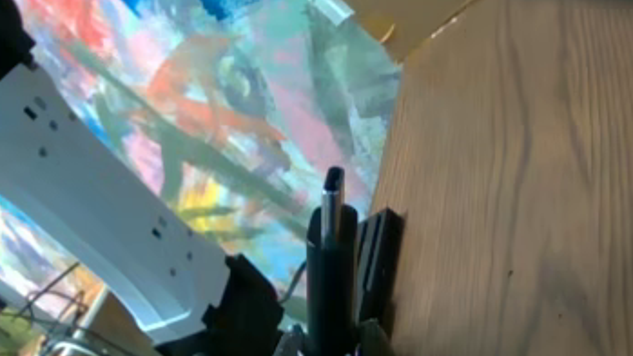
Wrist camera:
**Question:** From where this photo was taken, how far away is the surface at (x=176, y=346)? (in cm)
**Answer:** Its depth is about 39.8 centimeters.

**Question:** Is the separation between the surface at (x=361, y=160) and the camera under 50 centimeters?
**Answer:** No

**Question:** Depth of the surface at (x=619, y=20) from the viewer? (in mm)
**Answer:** The surface at (x=619, y=20) sits about 516 millimeters away.

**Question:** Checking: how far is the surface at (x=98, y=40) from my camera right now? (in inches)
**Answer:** That's 41.5 inches.

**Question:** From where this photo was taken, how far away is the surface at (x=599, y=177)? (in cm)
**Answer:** I'd say 42.4 centimeters.

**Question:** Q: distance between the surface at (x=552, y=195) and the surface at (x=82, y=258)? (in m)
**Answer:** 0.339 meters

